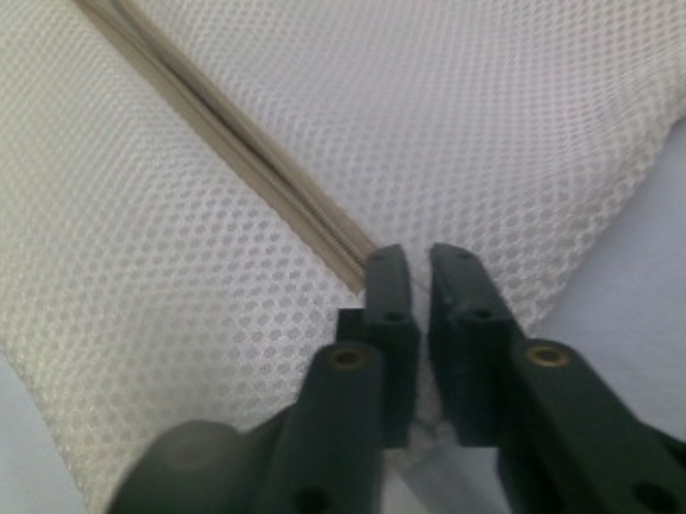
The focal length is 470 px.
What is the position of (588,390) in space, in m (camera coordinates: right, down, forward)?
(0.032, 0.018, 0.059)

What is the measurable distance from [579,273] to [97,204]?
126 mm

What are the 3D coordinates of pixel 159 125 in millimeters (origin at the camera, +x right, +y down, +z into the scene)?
(-54, -39, 141)

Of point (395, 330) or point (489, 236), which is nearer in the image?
point (395, 330)

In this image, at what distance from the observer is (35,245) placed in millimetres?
116

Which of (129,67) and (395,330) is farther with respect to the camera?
(129,67)

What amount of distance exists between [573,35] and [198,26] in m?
0.132

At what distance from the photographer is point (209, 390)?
0.306 ft

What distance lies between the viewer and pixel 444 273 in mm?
86

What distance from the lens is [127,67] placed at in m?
0.166

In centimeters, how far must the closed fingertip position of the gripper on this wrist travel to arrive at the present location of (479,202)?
2.6

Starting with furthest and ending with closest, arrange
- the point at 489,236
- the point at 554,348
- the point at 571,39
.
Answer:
the point at 571,39, the point at 489,236, the point at 554,348

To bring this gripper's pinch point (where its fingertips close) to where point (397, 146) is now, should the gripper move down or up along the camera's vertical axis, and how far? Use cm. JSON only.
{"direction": "up", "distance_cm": 3.7}

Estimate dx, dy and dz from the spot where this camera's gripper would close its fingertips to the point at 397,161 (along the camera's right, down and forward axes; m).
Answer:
(-0.002, -0.032, 0.014)

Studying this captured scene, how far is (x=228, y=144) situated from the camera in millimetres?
135

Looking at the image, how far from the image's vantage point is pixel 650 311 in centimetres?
12.2

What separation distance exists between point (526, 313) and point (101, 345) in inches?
3.42

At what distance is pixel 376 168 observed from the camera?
4.85 inches

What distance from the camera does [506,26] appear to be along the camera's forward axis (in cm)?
16.6

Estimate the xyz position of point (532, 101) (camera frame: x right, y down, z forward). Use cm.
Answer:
(6.0, -4.9, 14.2)

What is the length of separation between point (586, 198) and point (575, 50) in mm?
76

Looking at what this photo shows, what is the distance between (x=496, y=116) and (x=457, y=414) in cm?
9.8

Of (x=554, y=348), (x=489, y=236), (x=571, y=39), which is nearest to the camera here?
(x=554, y=348)

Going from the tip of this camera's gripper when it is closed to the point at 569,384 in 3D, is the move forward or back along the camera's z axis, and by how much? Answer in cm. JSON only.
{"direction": "back", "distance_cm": 5.1}

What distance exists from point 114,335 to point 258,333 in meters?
0.029

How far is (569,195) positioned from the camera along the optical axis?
0.350 feet

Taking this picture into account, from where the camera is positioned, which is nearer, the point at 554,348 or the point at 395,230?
the point at 554,348
